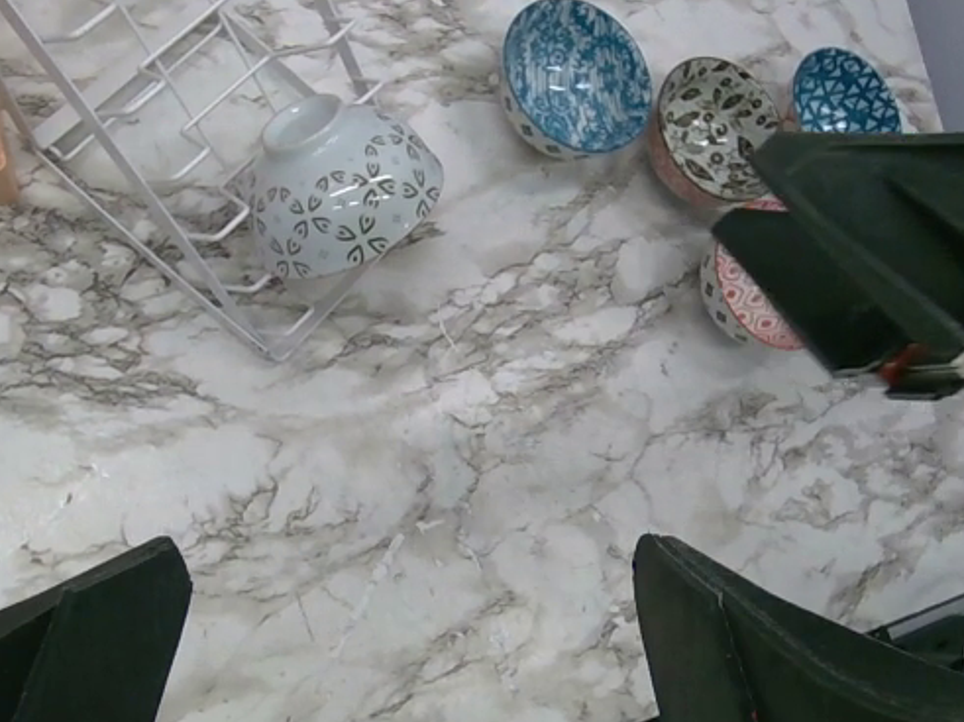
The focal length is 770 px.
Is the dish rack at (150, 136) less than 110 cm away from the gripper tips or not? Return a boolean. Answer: true
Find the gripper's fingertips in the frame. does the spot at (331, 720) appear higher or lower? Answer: lower
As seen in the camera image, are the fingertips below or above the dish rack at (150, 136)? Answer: below
